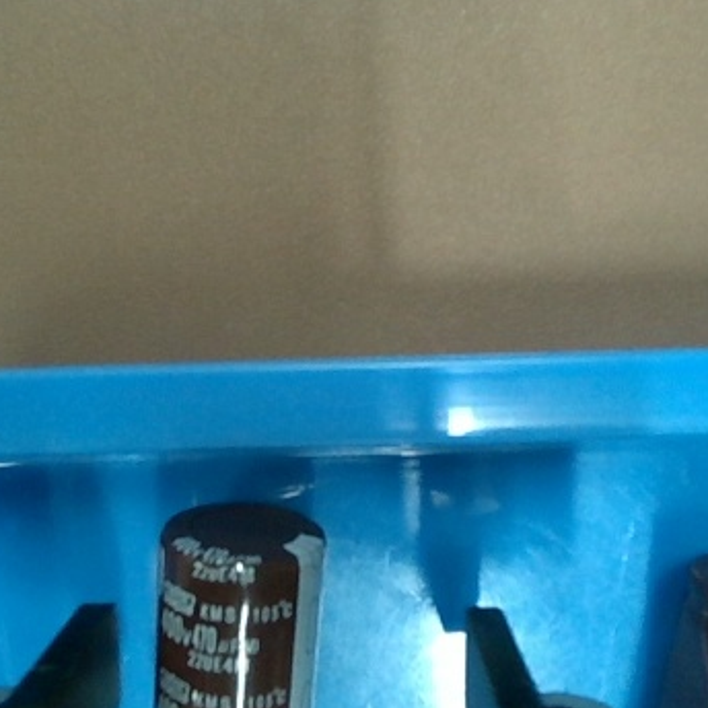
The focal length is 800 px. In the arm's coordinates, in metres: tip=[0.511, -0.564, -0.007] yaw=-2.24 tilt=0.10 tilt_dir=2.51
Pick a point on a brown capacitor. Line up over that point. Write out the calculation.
Brown capacitor: pixel (235, 655)
Spot straight below the gripper: (289, 666)
Offset right in the picture ~ -0.006 m
Offset up in the picture ~ 0.021 m
Picture right, in the arm's axes = (cos(yaw), sin(yaw)) = (cos(-2.24), sin(-2.24)) = (-0.620, -0.784)
Picture up, in the arm's axes = (-sin(yaw), cos(yaw)) = (0.784, -0.620)
Move = offset right * picture right + offset up * picture up = -0.006 * (-0.620, -0.784) + 0.021 * (0.784, -0.620) = (0.020, -0.008) m
Target = tip + move = (0.511, -0.564) + (0.020, -0.008) = (0.531, -0.572) m
Length of the move = sqrt(0.020**2 + (-0.008)**2) = 0.022 m
Lined up before moving (within 0.02 m)? 0.022 >= 0.02, so no
